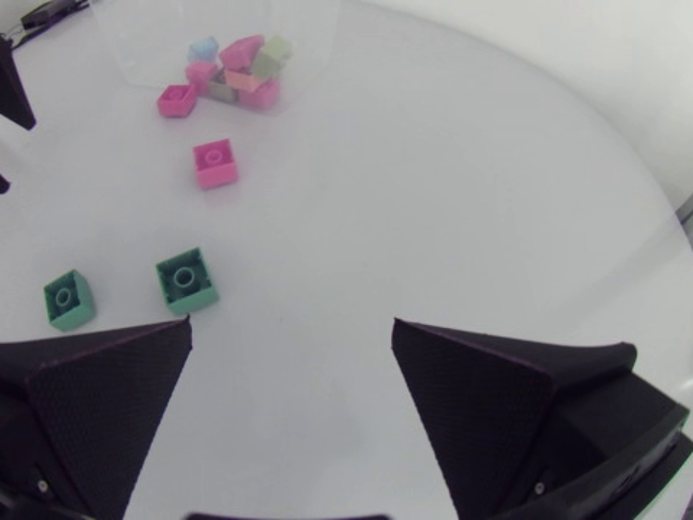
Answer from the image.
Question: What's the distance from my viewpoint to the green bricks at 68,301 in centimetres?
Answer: 15.9

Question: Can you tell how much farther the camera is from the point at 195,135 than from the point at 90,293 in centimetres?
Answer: 8.8

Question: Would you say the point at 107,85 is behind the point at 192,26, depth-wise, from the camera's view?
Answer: yep

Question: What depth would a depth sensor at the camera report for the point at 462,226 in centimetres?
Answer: 25.7

